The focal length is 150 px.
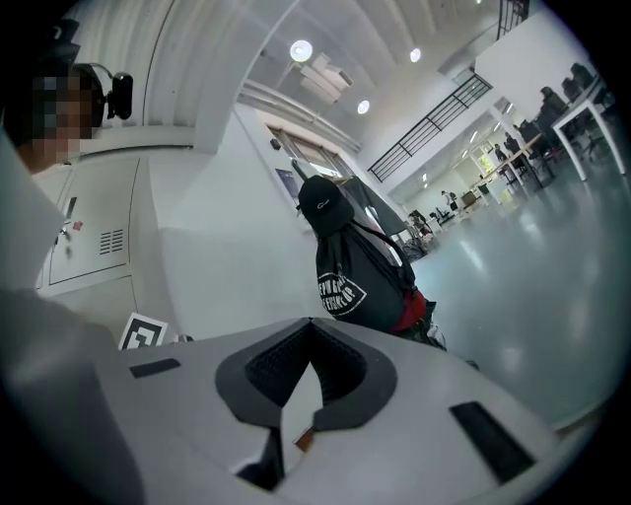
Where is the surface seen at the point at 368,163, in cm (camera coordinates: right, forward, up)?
(227.1, 539.8, 345.8)

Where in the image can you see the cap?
(322, 205)

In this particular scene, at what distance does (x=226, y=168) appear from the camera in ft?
3.83

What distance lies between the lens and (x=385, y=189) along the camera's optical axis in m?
5.13

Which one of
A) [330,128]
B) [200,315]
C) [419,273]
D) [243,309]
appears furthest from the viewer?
[330,128]

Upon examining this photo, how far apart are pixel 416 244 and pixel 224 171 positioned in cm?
440.6

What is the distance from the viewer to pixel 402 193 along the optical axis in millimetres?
5387

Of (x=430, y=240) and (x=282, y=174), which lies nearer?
(x=282, y=174)

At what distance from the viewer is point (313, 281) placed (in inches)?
44.00

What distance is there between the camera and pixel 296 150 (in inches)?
117.66

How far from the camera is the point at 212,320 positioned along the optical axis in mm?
590

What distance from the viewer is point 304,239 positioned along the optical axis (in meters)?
1.30

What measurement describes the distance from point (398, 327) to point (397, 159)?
6.16 metres

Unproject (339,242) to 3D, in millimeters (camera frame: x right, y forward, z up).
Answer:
(91, 492, 20)

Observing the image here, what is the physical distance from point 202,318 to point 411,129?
22.374 feet

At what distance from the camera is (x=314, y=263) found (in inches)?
47.98

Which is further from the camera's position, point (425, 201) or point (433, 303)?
point (425, 201)

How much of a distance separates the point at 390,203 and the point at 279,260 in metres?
5.09
